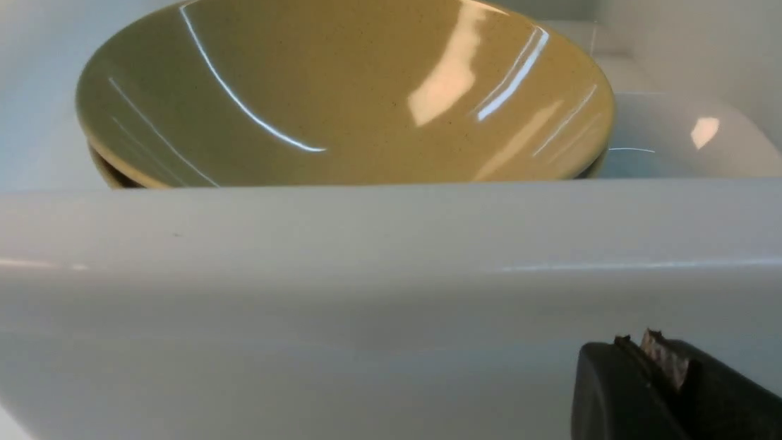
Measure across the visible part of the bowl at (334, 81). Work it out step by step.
Actual size ≈ 22.6 cm
Edge pixels: (77, 86), (605, 79)
Size in the image = √((605 - 77)² + (86 - 79)²) = 528 px
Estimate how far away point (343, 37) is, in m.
0.371
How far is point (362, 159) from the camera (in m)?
0.364
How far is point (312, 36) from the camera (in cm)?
36.7
